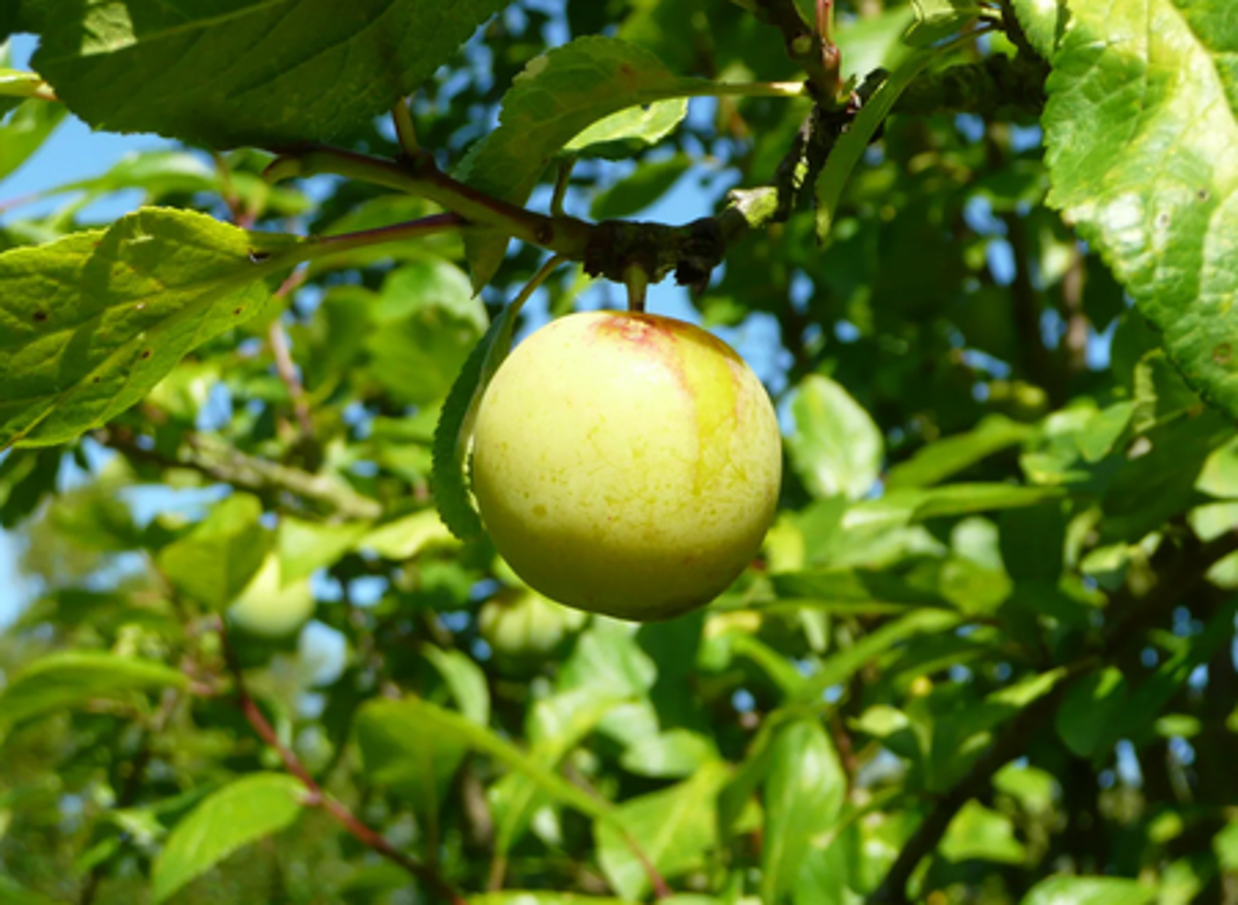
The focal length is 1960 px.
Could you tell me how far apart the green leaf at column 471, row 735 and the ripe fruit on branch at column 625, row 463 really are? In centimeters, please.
14.0 centimeters.

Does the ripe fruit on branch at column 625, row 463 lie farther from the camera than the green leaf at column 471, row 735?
No.

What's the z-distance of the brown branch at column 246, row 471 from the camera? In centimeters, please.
47.7 centimeters.

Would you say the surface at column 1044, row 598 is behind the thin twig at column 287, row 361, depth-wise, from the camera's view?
No.

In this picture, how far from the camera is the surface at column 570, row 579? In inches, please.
9.8 inches.

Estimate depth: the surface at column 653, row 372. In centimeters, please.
24.8 centimeters.

